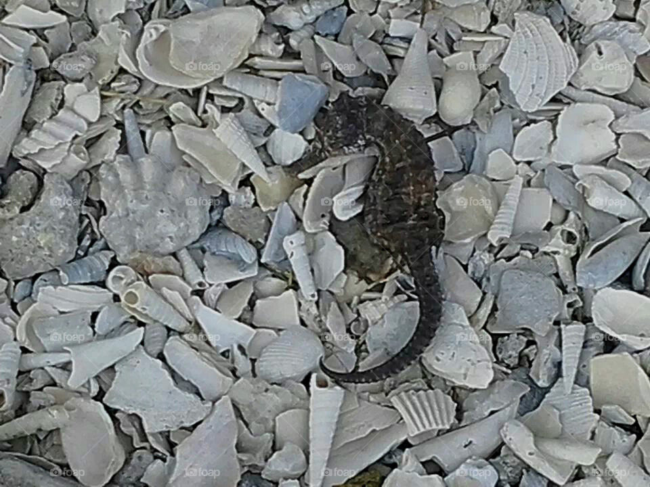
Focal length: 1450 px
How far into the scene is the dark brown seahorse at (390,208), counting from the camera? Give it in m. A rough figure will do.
The camera is 0.35 m from the dark brown seahorse at (390,208).
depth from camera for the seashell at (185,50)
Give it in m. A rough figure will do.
Its depth is about 0.35 m.
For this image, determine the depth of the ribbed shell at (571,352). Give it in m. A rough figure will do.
Around 0.35 m.
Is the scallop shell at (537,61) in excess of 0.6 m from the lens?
No.
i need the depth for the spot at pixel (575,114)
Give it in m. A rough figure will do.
It's roughly 0.36 m from the lens.
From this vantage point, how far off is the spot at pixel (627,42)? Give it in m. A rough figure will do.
Somewhere near 0.36 m.
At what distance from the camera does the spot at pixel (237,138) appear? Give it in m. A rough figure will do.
0.35 m.
